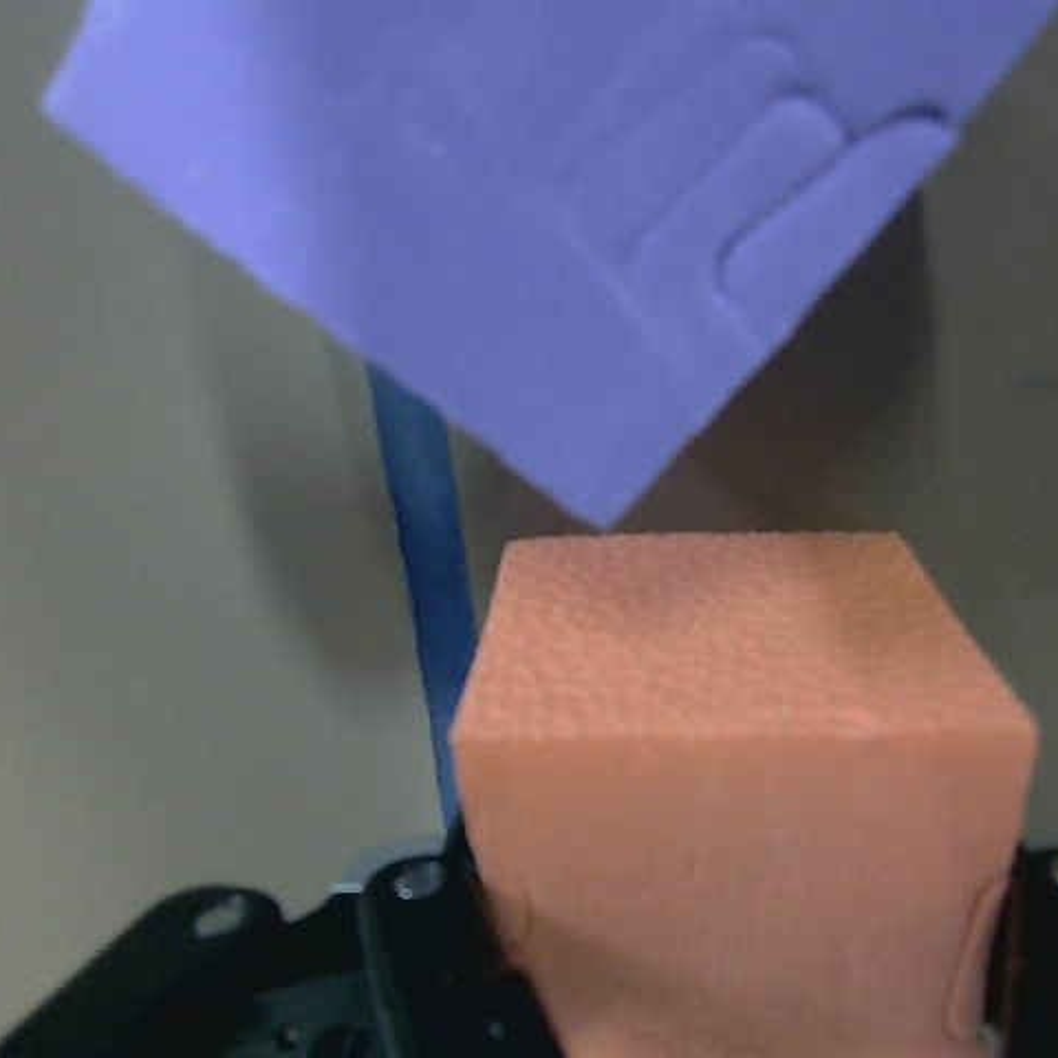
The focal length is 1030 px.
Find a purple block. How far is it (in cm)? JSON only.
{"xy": [567, 210], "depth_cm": 8.5}
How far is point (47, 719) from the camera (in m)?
0.165
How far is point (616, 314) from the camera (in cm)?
8.8
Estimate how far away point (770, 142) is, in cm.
8.4
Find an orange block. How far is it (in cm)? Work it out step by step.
Pixel: (743, 754)
Opposite edges: (463, 795), (1023, 795)
Span in the image = 1023 - 463 = 560 px
Real span: about 5.7 cm
Depth = focal length * real span / span in the image = 1030 * 5.7 / 560 = 10.5 cm
